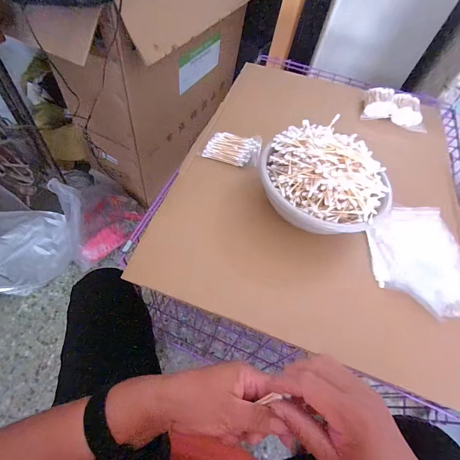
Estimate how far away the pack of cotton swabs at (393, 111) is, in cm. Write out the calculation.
Opposite edges: (363, 102), (422, 116)
Physical size ~ 13.5 cm
Size in pixels = sqrt((422 - 363)**2 + (116 - 102)**2) = 61 px
Focal length ~ 270 px
Depth = focal length * physical size / size in pixels = 270 * 13.5 / 61 = 59.8 cm
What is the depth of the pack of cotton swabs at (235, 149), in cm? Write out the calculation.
Opposite edges: (205, 145), (260, 154)
Physical size ~ 9.8 cm
Size in pixels = sqrt((260 - 205)**2 + (154 - 145)**2) = 56 px
Depth = focal length * physical size / size in pixels = 270 * 9.8 / 56 = 47.2 cm
